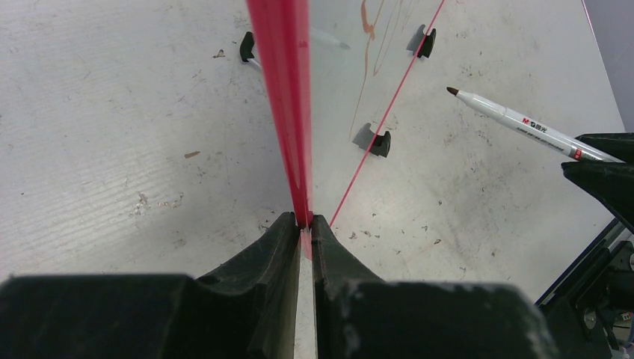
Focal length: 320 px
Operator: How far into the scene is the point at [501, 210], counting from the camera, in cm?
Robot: ~42.1 cm
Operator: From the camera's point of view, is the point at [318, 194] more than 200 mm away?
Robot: yes
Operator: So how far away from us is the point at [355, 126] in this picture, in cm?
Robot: ~33.5 cm
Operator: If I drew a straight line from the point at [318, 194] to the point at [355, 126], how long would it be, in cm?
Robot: ~8.4 cm
